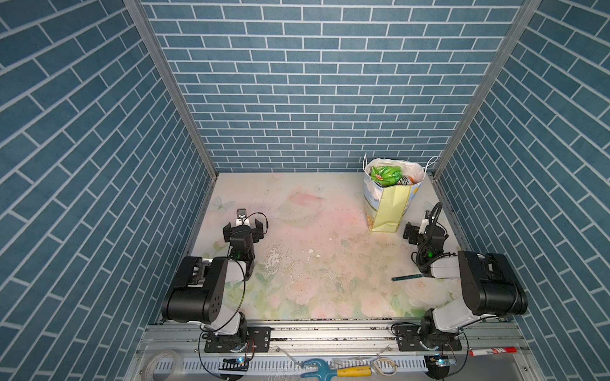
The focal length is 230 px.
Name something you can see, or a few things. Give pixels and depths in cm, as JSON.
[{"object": "aluminium base rail", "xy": [367, 341], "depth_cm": 76.3}]
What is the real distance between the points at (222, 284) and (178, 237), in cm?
59.1
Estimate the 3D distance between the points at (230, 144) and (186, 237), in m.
0.476
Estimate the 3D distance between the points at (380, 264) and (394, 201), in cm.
25.8
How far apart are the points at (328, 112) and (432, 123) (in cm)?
47.5
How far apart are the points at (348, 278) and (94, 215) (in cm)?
79.3
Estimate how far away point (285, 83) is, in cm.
91.5
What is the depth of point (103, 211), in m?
0.618
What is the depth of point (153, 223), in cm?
80.9
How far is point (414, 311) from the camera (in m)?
0.813
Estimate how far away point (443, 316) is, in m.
0.619
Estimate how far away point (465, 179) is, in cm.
105.1
